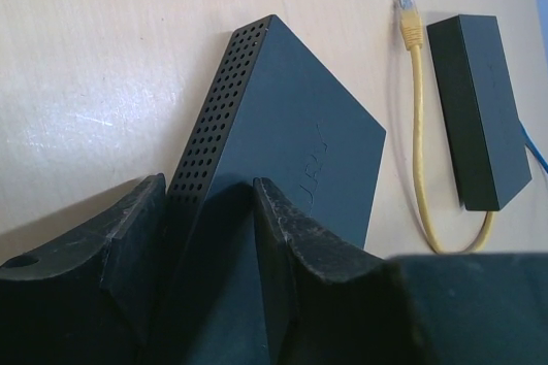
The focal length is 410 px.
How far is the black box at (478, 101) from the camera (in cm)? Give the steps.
Real size ≈ 15.4 cm
Endpoints: (461, 14), (499, 209)
Size in the image = √((499 − 461)² + (209 − 14)²) = 199 px
Depth = focal length × real size / size in the image = 410 × 15.4 / 199 = 31.7 cm
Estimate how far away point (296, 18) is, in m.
0.215
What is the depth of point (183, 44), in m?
0.164
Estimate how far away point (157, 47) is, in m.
0.156
